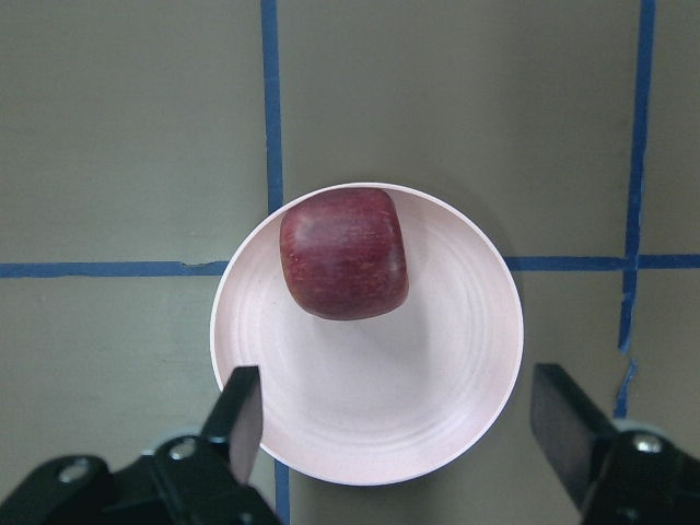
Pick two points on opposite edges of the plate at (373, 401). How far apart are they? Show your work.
Actual size ≈ 19.7 cm
Edge pixels: (280, 208), (456, 456)
Size in the image = √((456 − 280)² + (456 − 208)²) = 304 px
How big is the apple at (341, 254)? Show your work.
Actual size ≈ 7.2 cm
Edge pixels: (333, 190), (351, 320)
Size in the image = √((351 − 333)² + (320 − 190)²) = 131 px
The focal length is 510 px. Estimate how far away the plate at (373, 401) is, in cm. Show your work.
Depth = focal length × actual size / size in the image = 510 × 19.7 / 304 = 33.0 cm
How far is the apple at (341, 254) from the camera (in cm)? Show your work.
Depth = focal length × actual size / size in the image = 510 × 7.2 / 131 = 28.0 cm
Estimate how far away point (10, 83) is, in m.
0.32
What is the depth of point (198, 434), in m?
0.11
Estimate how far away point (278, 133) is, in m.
0.33
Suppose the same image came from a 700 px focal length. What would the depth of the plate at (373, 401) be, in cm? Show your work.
Depth = focal length × actual size / size in the image = 700 × 19.7 / 304 = 45.4 cm
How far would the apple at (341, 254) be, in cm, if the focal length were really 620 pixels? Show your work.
Depth = focal length × actual size / size in the image = 620 × 7.2 / 131 = 34.1 cm
